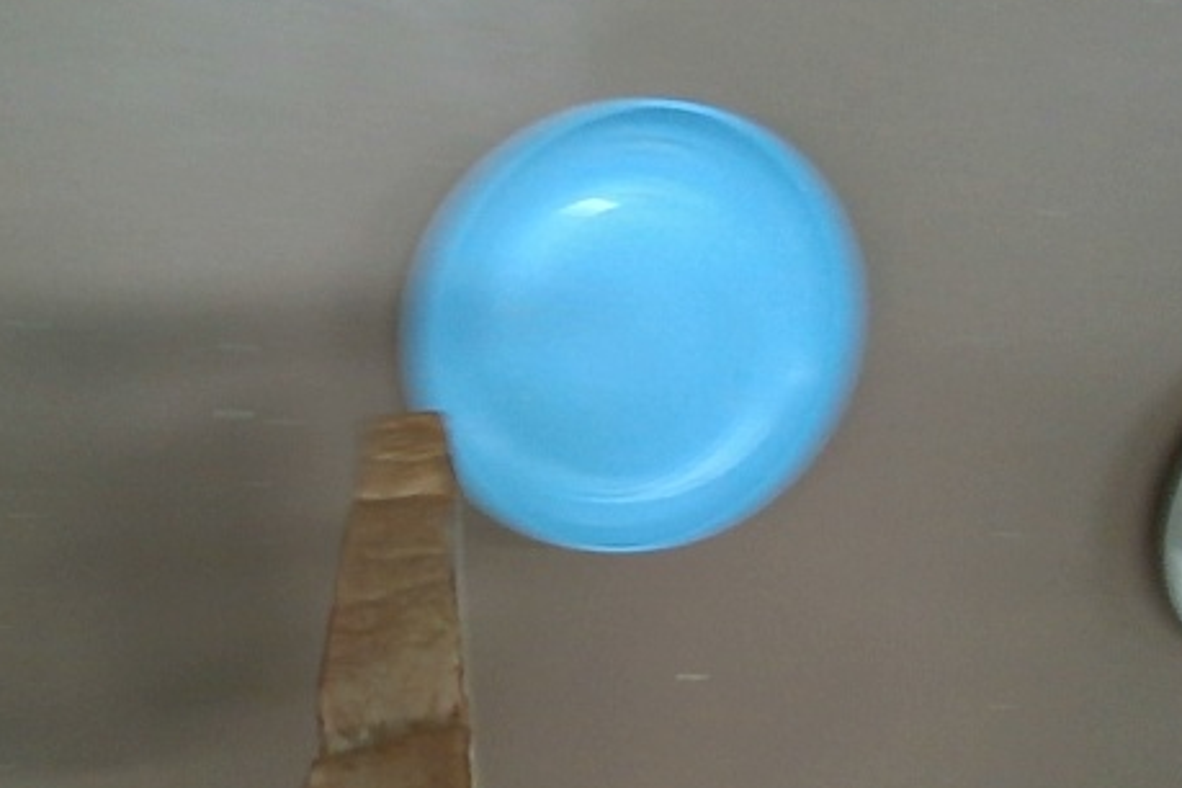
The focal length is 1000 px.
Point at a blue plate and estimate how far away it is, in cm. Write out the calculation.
Position in the image: (632, 330)
Opposite edges: (632, 101), (632, 549)
Span in pixels = 549 - 101 = 448 px
Physical span: about 19.8 cm
Distance from the camera = focal length * physical span / span in pixels = 1000 * 19.8 / 448 = 44.2 cm
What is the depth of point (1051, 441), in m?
0.515
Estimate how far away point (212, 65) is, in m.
0.395
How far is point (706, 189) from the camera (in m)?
0.431
